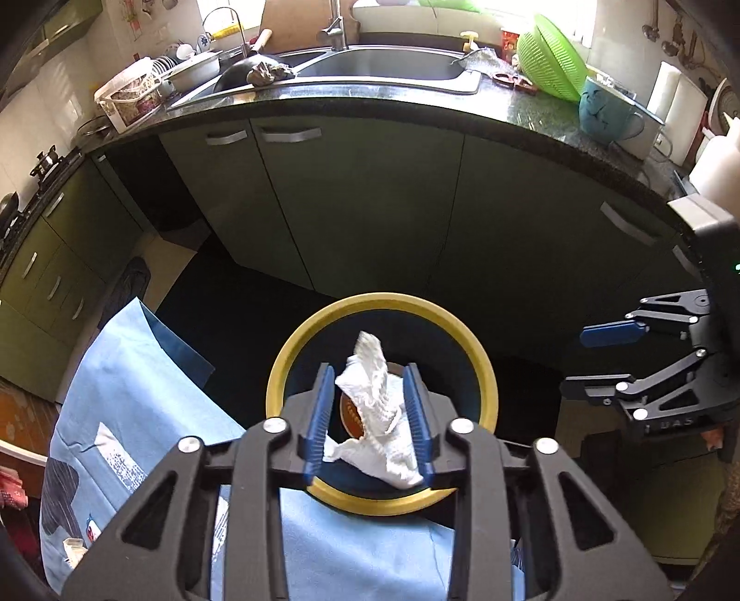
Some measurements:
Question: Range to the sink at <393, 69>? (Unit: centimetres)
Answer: 59.1

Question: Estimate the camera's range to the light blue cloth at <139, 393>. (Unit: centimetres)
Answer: 22.0

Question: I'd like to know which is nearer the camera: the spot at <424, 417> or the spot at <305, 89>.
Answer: spot at <424, 417>

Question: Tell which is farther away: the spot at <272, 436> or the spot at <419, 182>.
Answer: spot at <419, 182>

